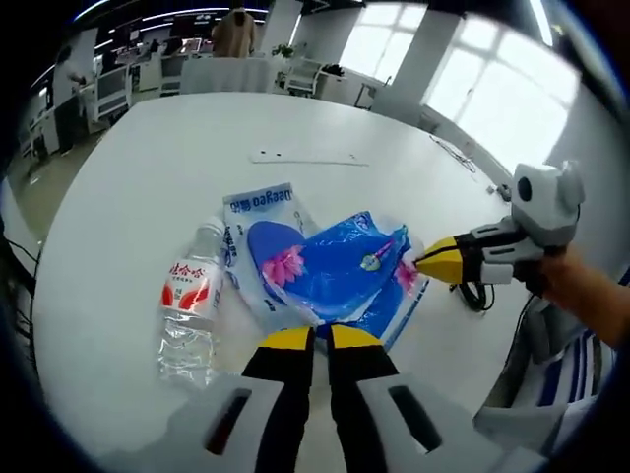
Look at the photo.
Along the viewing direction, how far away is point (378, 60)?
256.2cm

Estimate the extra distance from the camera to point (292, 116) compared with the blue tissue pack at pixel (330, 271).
44.8cm

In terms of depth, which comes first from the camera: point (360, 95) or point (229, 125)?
point (229, 125)

